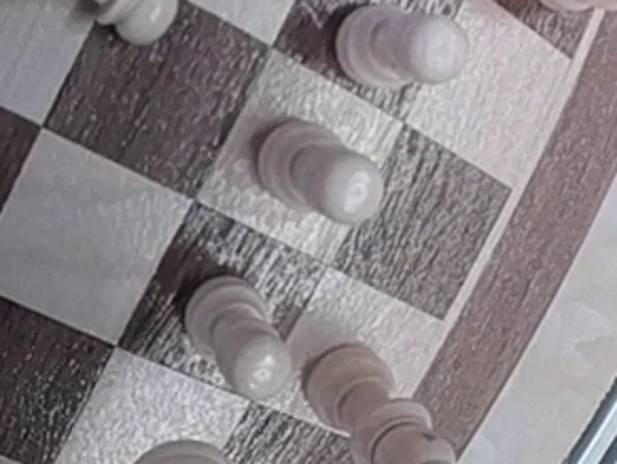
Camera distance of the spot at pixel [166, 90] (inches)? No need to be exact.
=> 5 inches or so.
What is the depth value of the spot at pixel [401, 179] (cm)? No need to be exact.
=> Around 14 centimetres.
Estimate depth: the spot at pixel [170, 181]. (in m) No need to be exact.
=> The camera is 0.13 metres from the spot at pixel [170, 181].
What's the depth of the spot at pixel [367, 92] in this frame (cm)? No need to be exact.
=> Around 14 centimetres.
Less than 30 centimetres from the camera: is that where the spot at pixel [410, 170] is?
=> Yep.
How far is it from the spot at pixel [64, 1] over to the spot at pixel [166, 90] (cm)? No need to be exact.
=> About 2 centimetres apart.
